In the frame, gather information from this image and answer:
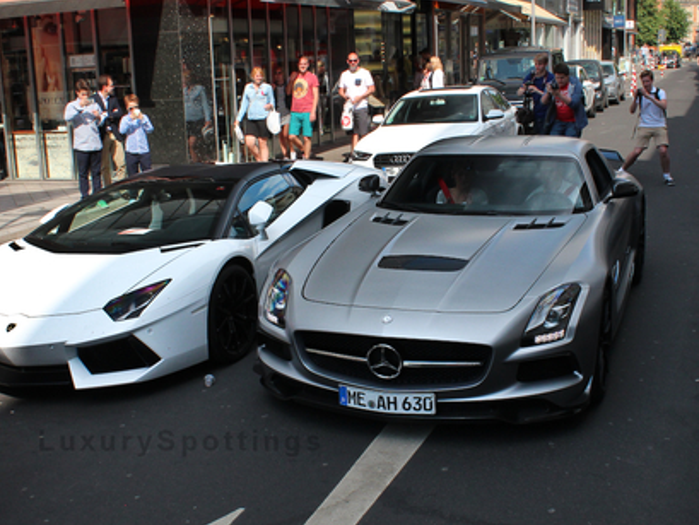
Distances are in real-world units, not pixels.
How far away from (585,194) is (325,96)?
15.1m

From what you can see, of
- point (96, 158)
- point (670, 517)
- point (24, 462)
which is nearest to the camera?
point (670, 517)

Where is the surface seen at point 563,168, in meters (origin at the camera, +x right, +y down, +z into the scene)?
(1.45, -0.64, 6.00)

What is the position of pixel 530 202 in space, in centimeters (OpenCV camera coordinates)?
(119, -39, 578)

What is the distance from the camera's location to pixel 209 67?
15142 millimetres

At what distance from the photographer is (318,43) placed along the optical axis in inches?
805

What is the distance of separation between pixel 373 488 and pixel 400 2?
1762 centimetres

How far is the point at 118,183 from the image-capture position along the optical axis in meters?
6.89

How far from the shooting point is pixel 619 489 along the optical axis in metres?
3.97

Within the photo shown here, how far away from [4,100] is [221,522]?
14064mm

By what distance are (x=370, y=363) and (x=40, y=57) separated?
1332 centimetres

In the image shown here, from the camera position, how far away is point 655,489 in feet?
13.0

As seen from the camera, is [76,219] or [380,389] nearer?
[380,389]

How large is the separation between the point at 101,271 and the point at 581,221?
9.85 ft

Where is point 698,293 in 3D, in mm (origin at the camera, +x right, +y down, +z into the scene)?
(2823, 248, 7178)

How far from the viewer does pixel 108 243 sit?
5917 millimetres

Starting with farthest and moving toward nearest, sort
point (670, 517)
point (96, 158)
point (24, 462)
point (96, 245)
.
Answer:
point (96, 158), point (96, 245), point (24, 462), point (670, 517)

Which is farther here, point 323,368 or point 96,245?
point 96,245

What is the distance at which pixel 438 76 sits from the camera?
59.7 feet

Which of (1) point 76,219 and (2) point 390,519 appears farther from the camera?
(1) point 76,219

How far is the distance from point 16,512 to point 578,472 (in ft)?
8.51

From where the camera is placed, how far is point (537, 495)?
155 inches

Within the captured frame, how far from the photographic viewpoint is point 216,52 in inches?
614
